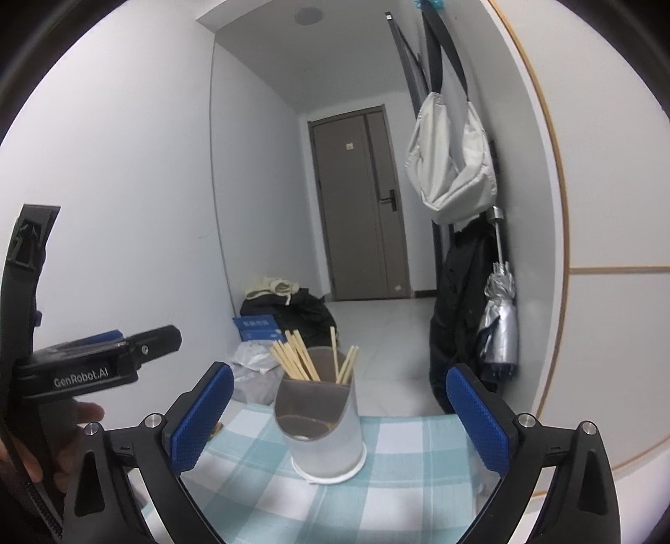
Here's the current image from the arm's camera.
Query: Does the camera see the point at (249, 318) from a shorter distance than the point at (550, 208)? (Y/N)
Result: N
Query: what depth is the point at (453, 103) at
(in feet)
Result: 1.6 feet
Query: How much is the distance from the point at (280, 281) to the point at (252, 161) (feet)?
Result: 3.1 feet
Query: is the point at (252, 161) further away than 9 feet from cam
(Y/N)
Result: N
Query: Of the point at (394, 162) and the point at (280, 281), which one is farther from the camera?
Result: the point at (394, 162)
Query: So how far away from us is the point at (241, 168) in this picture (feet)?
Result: 5.0 feet
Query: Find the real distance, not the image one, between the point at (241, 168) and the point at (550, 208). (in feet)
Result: 5.8 feet
